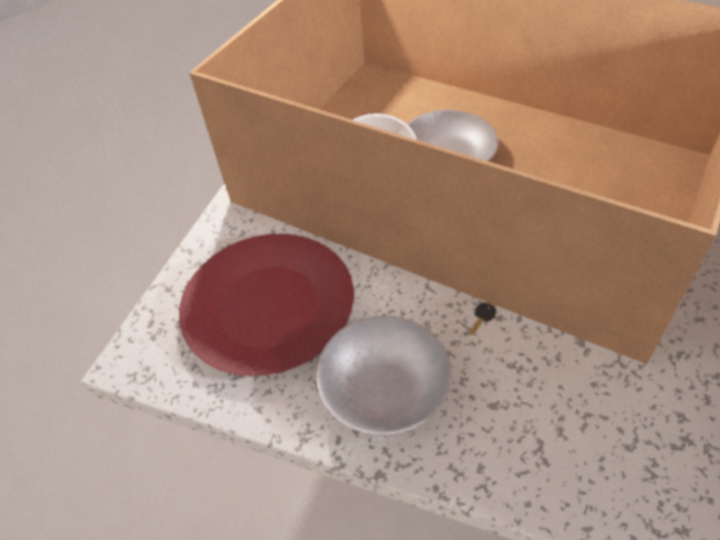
**Range to the bowl at column 384, row 375?**
28.8 inches

**The spot at column 396, row 367 or the spot at column 624, row 74: which one is nearer the camera?**
The spot at column 396, row 367

**The spot at column 701, row 182 is it farther from camera than the spot at column 400, row 408?**
Yes

**Report the depth value at the plate at column 265, row 304.**
31.8 inches

**Depth reading at the spot at column 562, row 322?**
29.2 inches

**depth of the spot at column 374, row 183**
29.0 inches

**Camera-to-spot at column 302, row 470 range?**
63.1 inches

